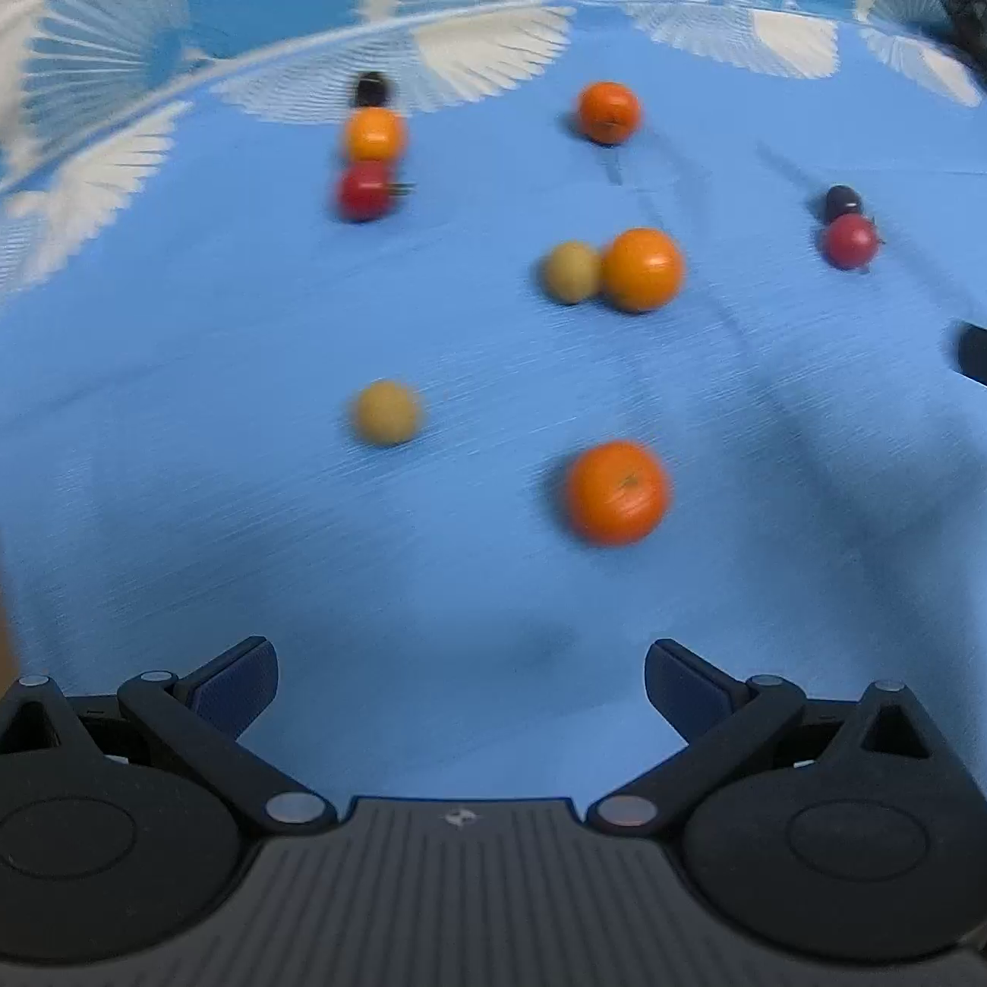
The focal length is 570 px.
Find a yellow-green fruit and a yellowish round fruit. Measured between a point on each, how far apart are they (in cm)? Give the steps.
Yellow-green fruit: at (572, 272), depth: about 22.5 cm
Yellowish round fruit: at (387, 412), depth: about 20.7 cm
Gap in the image plane: about 10.0 cm
Depth gap = 22.5 - 20.7 = 1.8 cm
Straight-line distance = sqrt(gap in the image plane^2 + depth gap^2) = sqrt(10.0^2 + 1.8^2) = 10.2 cm
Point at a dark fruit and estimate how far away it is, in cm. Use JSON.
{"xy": [372, 89], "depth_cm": 27.4}
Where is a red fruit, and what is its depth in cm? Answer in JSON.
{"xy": [364, 190], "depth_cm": 23.9}
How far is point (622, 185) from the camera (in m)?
0.256
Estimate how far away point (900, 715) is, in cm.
7.0
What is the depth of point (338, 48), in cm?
30.2
